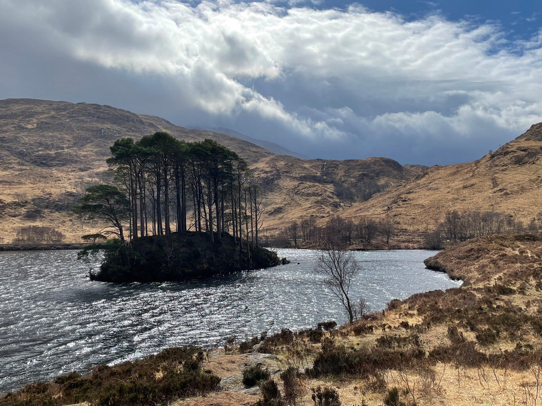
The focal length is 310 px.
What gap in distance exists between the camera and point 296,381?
1224 cm

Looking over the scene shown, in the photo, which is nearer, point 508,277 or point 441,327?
point 441,327

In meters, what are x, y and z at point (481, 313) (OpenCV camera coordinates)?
(14.87, 7.80, 22.18)

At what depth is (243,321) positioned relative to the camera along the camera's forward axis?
1147 inches

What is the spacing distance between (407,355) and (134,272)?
4499 centimetres

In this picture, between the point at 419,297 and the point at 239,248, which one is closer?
the point at 419,297

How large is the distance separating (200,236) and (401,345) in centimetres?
4995

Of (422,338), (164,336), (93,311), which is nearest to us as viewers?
(422,338)

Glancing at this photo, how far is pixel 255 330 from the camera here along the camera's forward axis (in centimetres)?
2617

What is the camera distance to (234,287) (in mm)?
46017

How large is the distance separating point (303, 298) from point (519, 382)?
94.1 ft

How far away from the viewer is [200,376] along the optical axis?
12644mm

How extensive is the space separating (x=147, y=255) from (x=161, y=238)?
508cm

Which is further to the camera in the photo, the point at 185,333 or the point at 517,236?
the point at 517,236

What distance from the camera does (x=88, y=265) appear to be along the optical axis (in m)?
68.3

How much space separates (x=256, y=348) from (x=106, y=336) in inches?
550

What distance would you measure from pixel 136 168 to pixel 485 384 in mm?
57652

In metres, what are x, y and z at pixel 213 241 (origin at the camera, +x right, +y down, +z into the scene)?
(-11.62, 7.79, 62.51)

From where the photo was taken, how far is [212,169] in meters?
66.9

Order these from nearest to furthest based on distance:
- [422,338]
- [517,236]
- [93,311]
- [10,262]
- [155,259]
[422,338] → [93,311] → [155,259] → [517,236] → [10,262]

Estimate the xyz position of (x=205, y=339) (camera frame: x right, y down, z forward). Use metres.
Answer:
(-5.17, 10.74, 24.24)

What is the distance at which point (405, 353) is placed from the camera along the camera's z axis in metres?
14.9

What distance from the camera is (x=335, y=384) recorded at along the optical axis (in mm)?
12241
